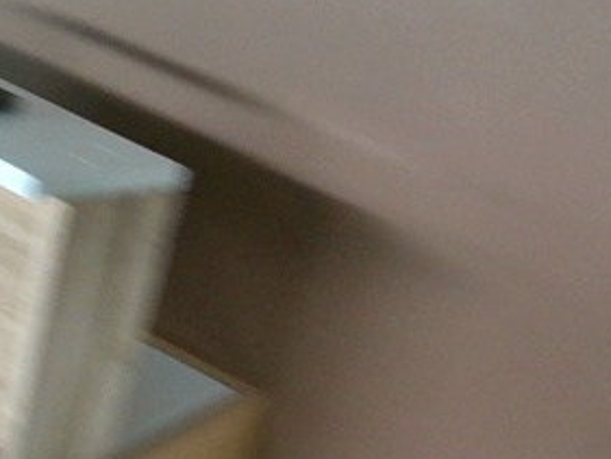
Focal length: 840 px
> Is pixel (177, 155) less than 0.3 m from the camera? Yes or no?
No
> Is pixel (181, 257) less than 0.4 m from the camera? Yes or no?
No
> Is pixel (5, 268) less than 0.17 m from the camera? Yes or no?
No
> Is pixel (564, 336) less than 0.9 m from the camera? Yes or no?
Yes
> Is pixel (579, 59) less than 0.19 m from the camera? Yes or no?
No
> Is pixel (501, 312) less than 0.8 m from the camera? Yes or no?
Yes
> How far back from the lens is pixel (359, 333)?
~0.453 m
